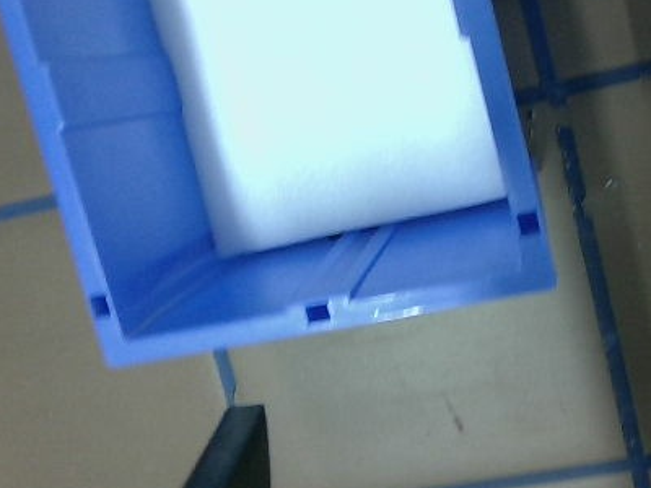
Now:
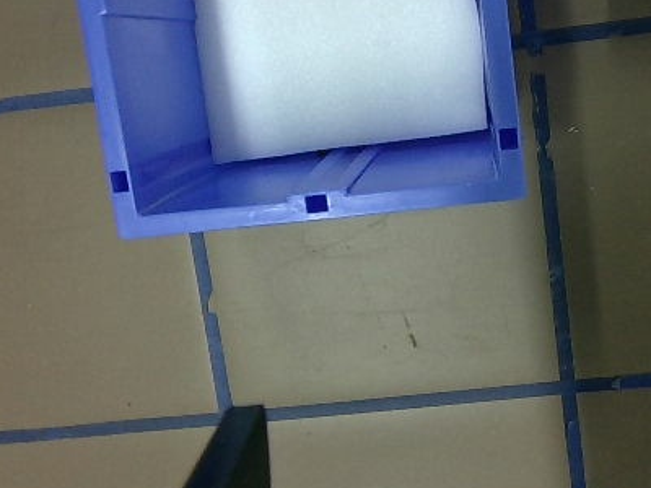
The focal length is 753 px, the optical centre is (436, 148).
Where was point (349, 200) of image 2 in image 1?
[353, 308]
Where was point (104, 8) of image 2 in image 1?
[62, 123]
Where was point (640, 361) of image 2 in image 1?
out of view
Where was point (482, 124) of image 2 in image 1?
[503, 193]
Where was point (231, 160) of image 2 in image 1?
[237, 253]
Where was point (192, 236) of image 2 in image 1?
hidden
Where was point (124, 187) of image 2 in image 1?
[106, 313]
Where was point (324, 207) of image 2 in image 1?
[327, 317]
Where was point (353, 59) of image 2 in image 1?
[355, 134]
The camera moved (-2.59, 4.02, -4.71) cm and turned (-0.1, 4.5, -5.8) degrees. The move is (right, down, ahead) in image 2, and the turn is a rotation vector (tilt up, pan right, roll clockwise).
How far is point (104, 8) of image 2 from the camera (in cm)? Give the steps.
Match in image 1: (62, 123)
Lens distortion: small
Without the rotation = (62, 123) rotated by (0.1, -4.5, 5.8) degrees = (-10, 78)
Disparity in x = -10 - 104 = -114 px
Pixels from centre = -10 - 436 = -446 px
Depth = (focal length · move right - pixels from centre · move ahead) / disparity = (753 · (-2.59) - (-446) · (-4.71)) / (-114) = (-1950.27 - 2100.66) / (-114) = -4050.93 / (-114) = 35.5 cm
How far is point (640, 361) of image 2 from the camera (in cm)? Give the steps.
Match in image 1: out of view, so can't triangulate
Depth by eye ≈ 51.2 cm
